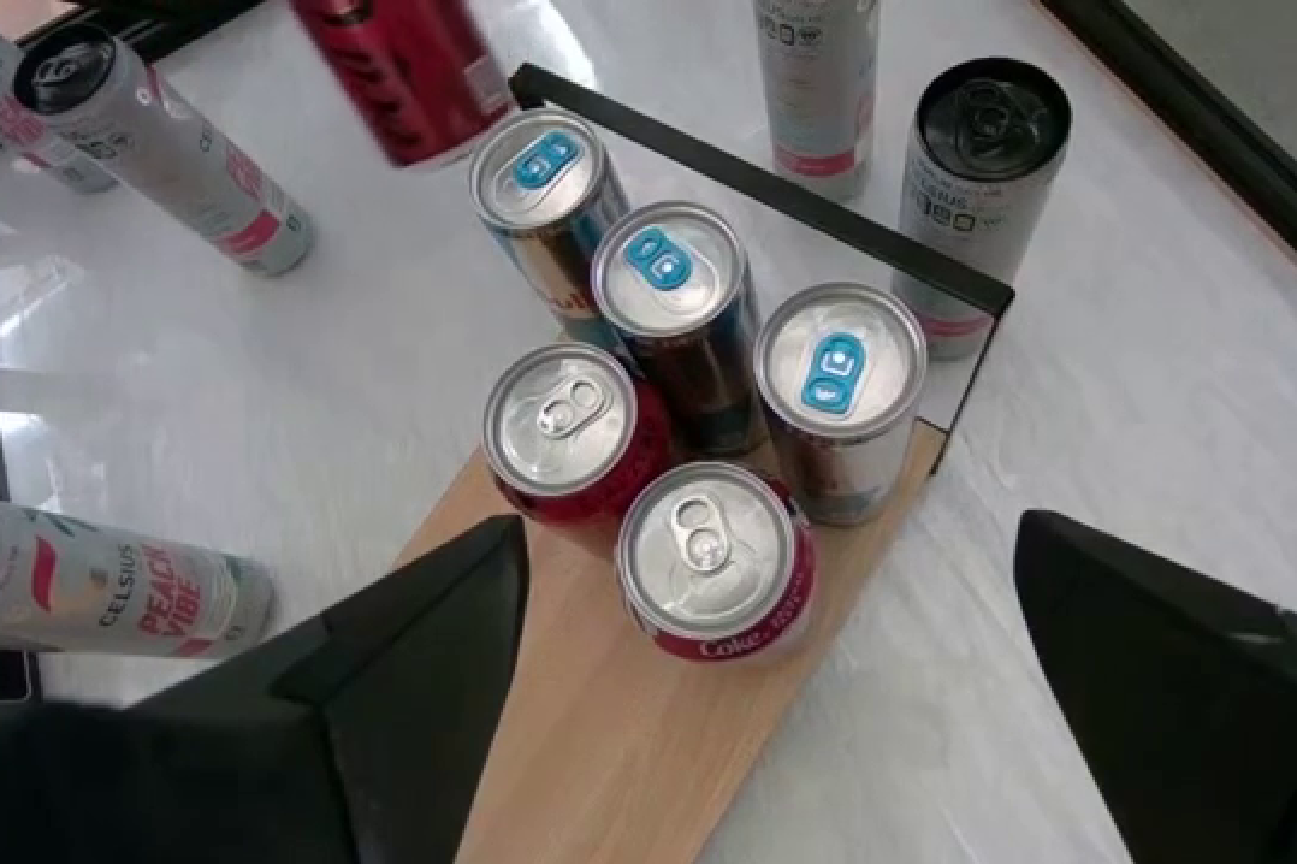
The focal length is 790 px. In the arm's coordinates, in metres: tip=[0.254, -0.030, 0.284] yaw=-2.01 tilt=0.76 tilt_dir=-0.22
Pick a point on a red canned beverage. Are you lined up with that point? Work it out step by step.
Red canned beverage: at (713, 554)
Where the gripper would land if lowered vertically: (847, 692)
Gap right in the picture ≈ -0.032 m
Gap up in the picture ≈ 0.030 m
Picture right, in the arm's axes = (cos(yaw), sin(yaw)) = (cos(-2.01), sin(-2.01)) = (-0.425, -0.905)
Picture up, in the arm's axes = (-sin(yaw), cos(yaw)) = (0.905, -0.425)
Move = gap right × picture right + gap up × picture up = -0.032 × (-0.425, -0.905) + 0.030 × (0.905, -0.425) = (0.041, 0.016) m
Target = tip + move = (0.254, -0.030) + (0.041, 0.016) = (0.295, -0.014) m
Distance to move = √(0.041² + 0.016²) = 0.044 m
Lined up (within 0.02 m)? 0.044 ≥ 0.02, so no
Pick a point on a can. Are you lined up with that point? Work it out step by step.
Can: at (87, 85)
Where the gripper would land if lowered vertically: (847, 692)
Gap right in the picture ≈ -0.339 m
Gap up in the picture ≈ 0.274 m
Picture right, in the arm's axes = (cos(yaw), sin(yaw)) = (cos(-2.01), sin(-2.01)) = (-0.425, -0.905)
Picture up, in the arm's axes = (-sin(yaw), cos(yaw)) = (0.905, -0.425)
Move = gap right × picture right + gap up × picture up = -0.339 × (-0.425, -0.905) + 0.274 × (0.905, -0.425) = (0.392, 0.190) m
Target = tip + move = (0.254, -0.030) + (0.392, 0.190) = (0.646, 0.160) m
Distance to move = √(0.392² + 0.190²) = 0.436 m
Lined up (within 0.02 m)? 0.436 ≥ 0.02, so no
